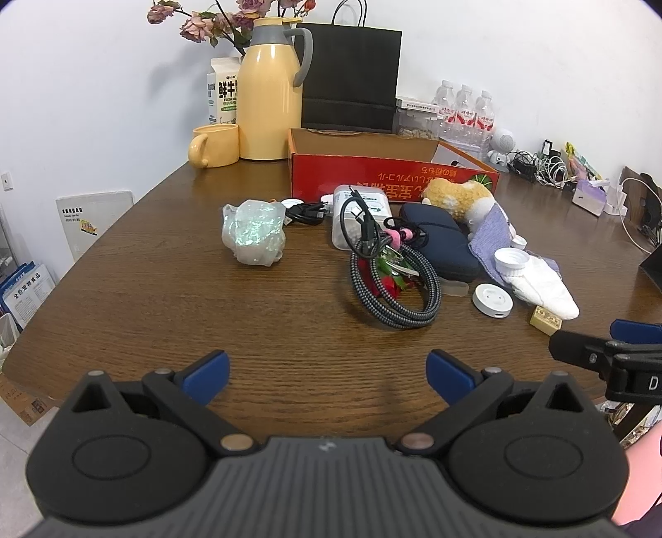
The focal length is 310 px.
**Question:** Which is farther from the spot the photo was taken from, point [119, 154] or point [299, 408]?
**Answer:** Point [119, 154].

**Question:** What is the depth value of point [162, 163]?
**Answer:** 32.9 inches.

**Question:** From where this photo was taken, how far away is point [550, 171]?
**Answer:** 29.7 inches.

